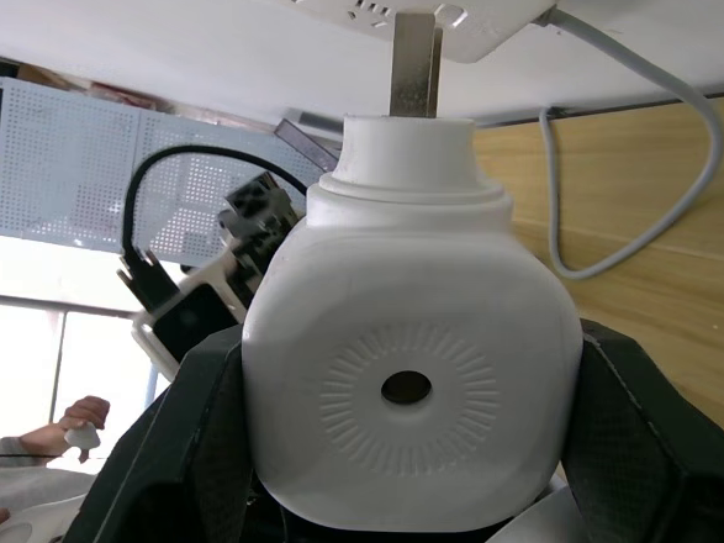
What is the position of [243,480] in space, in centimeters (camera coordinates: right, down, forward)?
(-2.0, 3.6, 8.2)

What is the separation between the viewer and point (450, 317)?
0.075 m

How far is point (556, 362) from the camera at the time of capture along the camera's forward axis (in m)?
0.077

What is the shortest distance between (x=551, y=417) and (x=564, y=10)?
0.229 meters

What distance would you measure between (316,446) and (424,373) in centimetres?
2.3

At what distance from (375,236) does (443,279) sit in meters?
0.012

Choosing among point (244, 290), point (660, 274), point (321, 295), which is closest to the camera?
point (321, 295)

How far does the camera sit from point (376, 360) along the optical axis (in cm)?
7.8

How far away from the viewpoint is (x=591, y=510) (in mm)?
77

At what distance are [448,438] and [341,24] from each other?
215 mm

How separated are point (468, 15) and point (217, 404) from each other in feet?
0.655

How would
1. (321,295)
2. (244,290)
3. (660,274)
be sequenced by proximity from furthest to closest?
(660,274) → (244,290) → (321,295)

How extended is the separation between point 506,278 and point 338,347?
0.028m

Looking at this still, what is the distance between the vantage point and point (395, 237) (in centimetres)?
7.5

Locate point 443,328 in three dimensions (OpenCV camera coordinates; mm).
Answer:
(13, 9, 76)

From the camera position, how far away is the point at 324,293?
7.3cm

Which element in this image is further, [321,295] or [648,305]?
[648,305]

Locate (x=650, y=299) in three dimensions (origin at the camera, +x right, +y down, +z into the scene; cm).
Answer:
(20.7, 2.0, 34.3)

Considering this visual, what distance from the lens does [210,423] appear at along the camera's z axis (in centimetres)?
6.7

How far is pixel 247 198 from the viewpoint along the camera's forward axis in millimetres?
282

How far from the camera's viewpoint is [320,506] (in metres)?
0.086

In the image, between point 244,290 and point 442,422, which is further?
point 244,290
